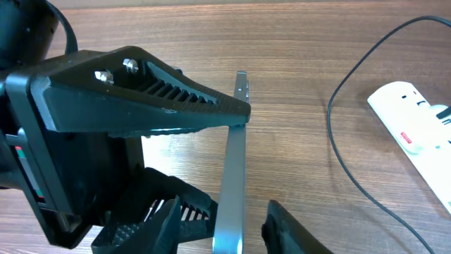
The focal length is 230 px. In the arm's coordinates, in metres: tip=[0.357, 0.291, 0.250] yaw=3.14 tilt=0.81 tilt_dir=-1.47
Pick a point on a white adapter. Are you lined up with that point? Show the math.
White adapter: pixel (420, 131)
Where the gripper would land if it went straight down: (222, 210)
Gap right in the picture: about 0.234 m
Gap up in the picture: about 0.099 m
Picture right, in the arm's axes = (cos(yaw), sin(yaw)) = (cos(3.14), sin(3.14)) = (-1.000, 0.002)
Picture up, in the arm's axes = (-sin(yaw), cos(yaw)) = (-0.002, -1.000)
Move = gap right * picture right + gap up * picture up = 0.234 * (-1.000, 0.002) + 0.099 * (-0.002, -1.000) = (-0.234, -0.099) m
New position = tip + move = (0.357, 0.291) + (-0.234, -0.099) = (0.123, 0.192) m
Length of the move = sqrt((-0.234)^2 + (-0.099)^2) = 0.254 m
Lined up (within 0.02 m)? 0.254 >= 0.02, so no
